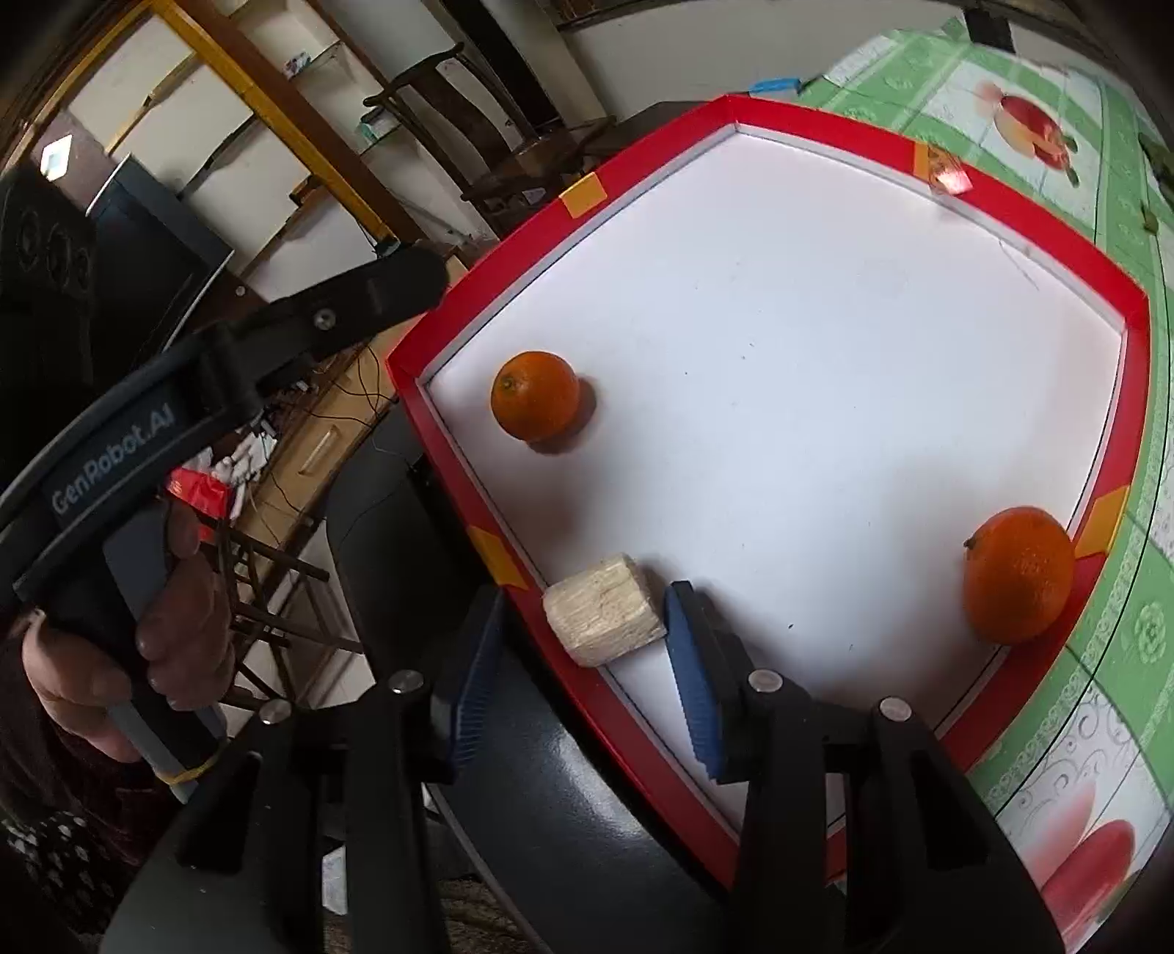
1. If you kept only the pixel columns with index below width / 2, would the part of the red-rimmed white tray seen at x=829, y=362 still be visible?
no
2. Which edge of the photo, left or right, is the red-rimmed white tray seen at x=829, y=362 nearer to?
right
